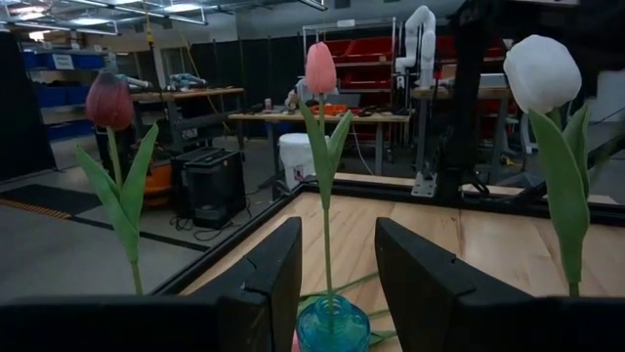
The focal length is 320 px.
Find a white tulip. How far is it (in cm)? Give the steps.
Pixel: (541, 69)
Edge pixels: (524, 39), (558, 107)
Size in pixels = sqrt((558 - 524)**2 + (107 - 39)**2) = 76 px
Real size ~ 4.3 cm
Distance = focal length * real size / size in pixels = 320 * 4.3 / 76 = 18.1 cm
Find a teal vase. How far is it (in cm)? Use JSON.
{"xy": [342, 336], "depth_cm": 29.1}
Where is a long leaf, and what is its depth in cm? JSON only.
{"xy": [559, 165], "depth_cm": 17.3}
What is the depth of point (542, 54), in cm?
17.3
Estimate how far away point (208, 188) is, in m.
2.483
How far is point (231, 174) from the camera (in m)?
2.641
